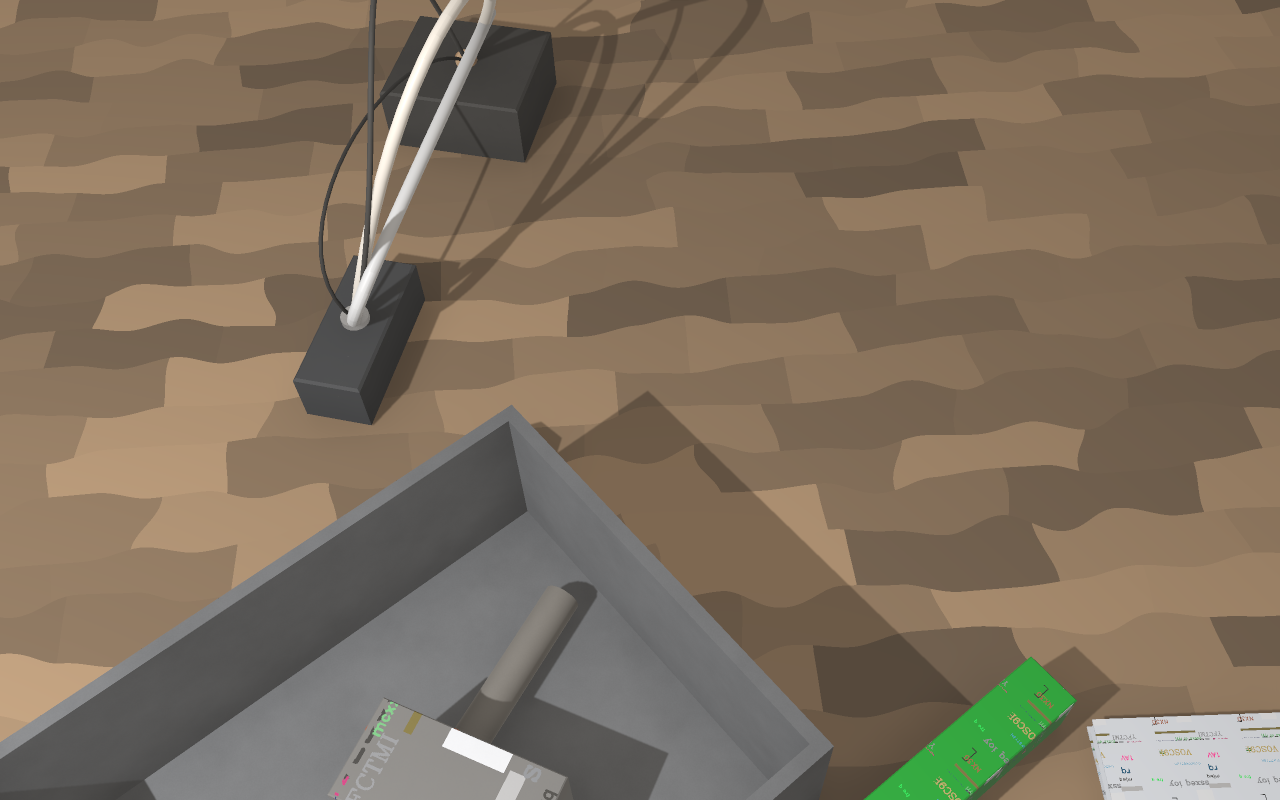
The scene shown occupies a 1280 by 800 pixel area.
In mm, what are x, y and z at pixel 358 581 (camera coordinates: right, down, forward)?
(-185, 119, 809)

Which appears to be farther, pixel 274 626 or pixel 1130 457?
pixel 1130 457

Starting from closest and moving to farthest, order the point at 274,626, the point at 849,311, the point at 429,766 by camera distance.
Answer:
1. the point at 429,766
2. the point at 274,626
3. the point at 849,311

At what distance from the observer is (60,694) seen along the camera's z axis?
0.831 m

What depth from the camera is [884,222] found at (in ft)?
3.465

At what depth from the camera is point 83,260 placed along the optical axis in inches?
41.72

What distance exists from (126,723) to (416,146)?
0.583 m

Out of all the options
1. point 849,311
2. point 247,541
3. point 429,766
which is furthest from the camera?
point 849,311

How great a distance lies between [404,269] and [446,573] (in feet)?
0.840

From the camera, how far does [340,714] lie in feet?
2.670

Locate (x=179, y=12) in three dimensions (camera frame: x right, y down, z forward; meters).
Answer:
(-0.468, -0.394, 1.253)

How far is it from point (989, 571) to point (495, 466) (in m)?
0.352

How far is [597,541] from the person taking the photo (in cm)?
79.2

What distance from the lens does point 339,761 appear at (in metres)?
0.796

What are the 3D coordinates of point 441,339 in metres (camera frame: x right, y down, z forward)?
(-0.161, -0.049, 0.997)

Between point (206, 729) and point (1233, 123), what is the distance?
991 mm

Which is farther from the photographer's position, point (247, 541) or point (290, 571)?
point (247, 541)

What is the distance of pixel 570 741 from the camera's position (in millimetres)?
798

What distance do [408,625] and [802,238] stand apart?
1.519 ft

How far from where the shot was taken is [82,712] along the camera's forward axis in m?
0.705

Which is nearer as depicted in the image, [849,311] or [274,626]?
[274,626]

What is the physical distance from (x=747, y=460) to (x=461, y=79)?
0.368 m

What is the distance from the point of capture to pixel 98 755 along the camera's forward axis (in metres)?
0.742
